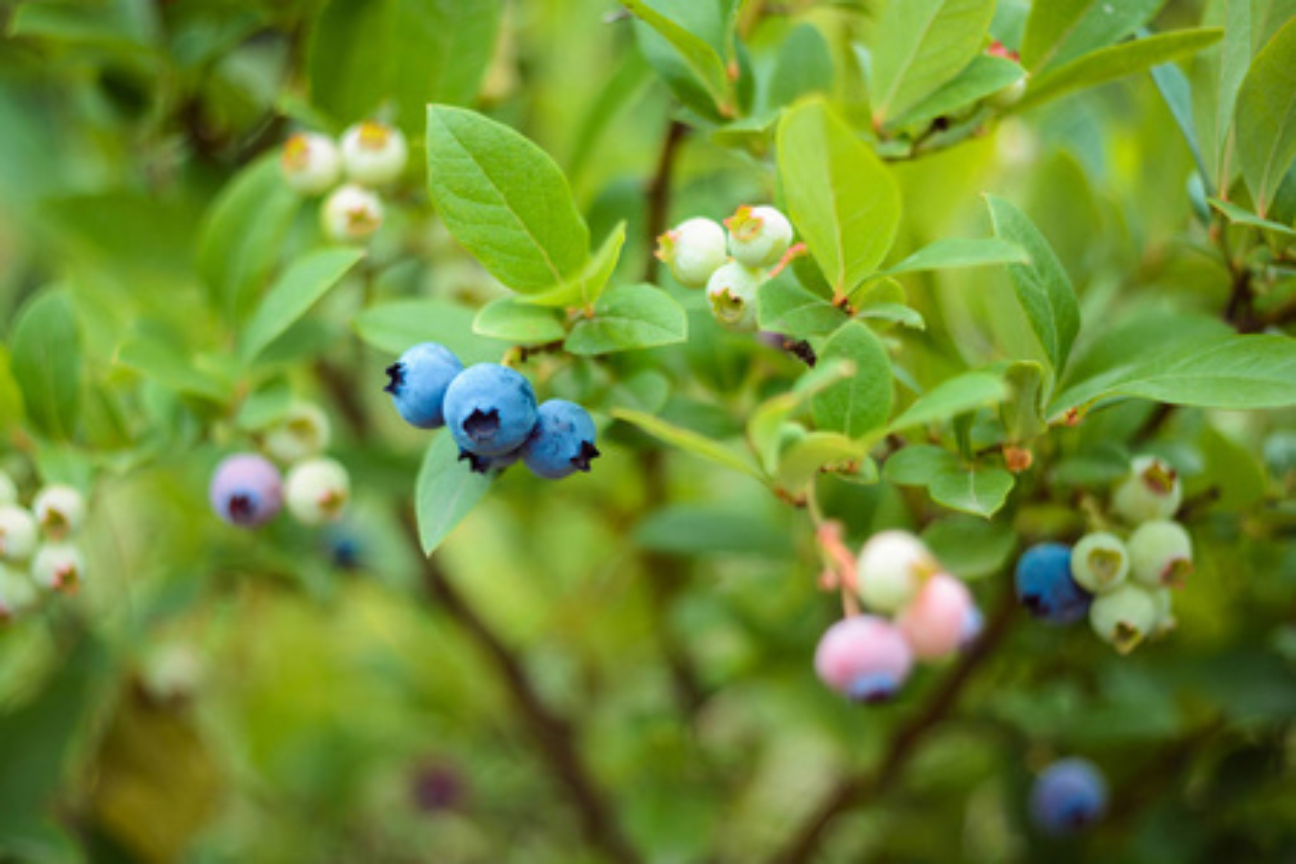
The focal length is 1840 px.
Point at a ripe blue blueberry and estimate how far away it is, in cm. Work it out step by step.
Position in the image: (491, 410)
Edge pixels: (485, 364), (493, 453)
Apparent size = sqrt((493 - 485)^2 + (453 - 364)^2) = 89 px
True size: about 1.2 cm
Distance = focal length * true size / apparent size = 1840 * 1.2 / 89 = 24.8 cm
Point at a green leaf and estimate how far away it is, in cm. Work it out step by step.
Position in the image: (1116, 64)
Edge pixels: (1015, 105), (1219, 30)
Apparent size = sqrt((1219 - 1015)^2 + (105 - 30)^2) = 217 px
True size: about 3.4 cm
Distance = focal length * true size / apparent size = 1840 * 3.4 / 217 = 28.8 cm
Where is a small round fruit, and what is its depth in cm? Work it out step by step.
Position in the image: (862, 658)
Edge pixels: (816, 652), (911, 666)
Apparent size = sqrt((911 - 816)^2 + (666 - 652)^2) = 96 px
True size: about 1.2 cm
Distance = focal length * true size / apparent size = 1840 * 1.2 / 96 = 23.0 cm
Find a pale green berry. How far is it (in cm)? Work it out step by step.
Position in the image: (891, 568)
Edge pixels: (865, 603), (917, 540)
Apparent size = sqrt((917 - 865)^2 + (603 - 540)^2) = 82 px
True size: about 1.1 cm
Distance = focal length * true size / apparent size = 1840 * 1.1 / 82 = 24.7 cm
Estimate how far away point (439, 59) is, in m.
0.329
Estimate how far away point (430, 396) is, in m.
0.268
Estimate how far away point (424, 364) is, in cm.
26.9
